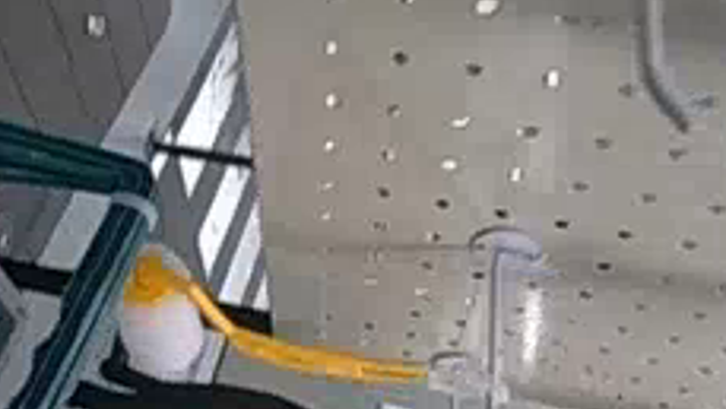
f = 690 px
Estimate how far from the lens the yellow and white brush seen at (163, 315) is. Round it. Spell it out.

thirty-two centimetres

